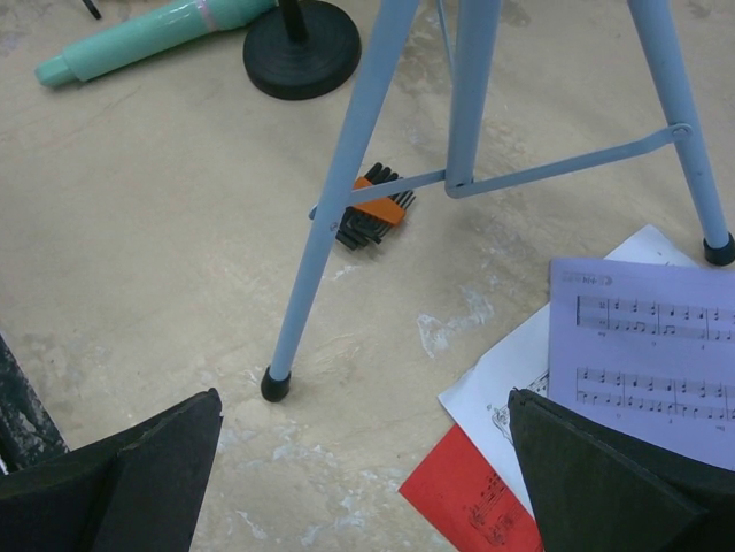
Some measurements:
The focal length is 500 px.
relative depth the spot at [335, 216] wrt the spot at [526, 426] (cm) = 11.1
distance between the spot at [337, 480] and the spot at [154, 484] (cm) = 24.6
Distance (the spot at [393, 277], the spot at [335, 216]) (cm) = 14.3
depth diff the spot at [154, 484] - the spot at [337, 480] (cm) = -22.7
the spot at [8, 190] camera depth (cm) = 44.4
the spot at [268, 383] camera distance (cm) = 33.3
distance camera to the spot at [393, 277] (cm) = 37.7
